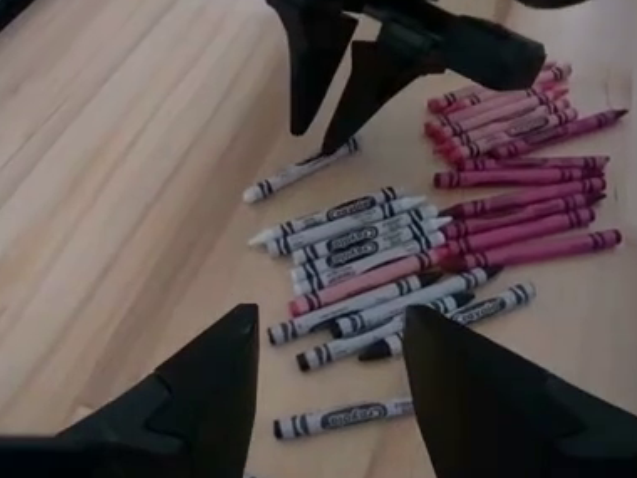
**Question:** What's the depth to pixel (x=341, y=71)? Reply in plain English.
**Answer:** 36.1 centimetres from the camera.

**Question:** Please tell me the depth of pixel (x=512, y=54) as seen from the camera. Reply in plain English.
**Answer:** I'd say 23.0 centimetres.

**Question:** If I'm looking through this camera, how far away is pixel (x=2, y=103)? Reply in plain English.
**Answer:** It's about 37.8 centimetres away.

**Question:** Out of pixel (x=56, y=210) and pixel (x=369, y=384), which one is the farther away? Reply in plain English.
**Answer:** Pixel (x=56, y=210) is further.

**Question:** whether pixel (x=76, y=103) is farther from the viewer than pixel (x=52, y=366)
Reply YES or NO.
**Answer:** YES.

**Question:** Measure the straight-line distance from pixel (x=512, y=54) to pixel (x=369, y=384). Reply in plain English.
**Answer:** It's about 15.5 centimetres.

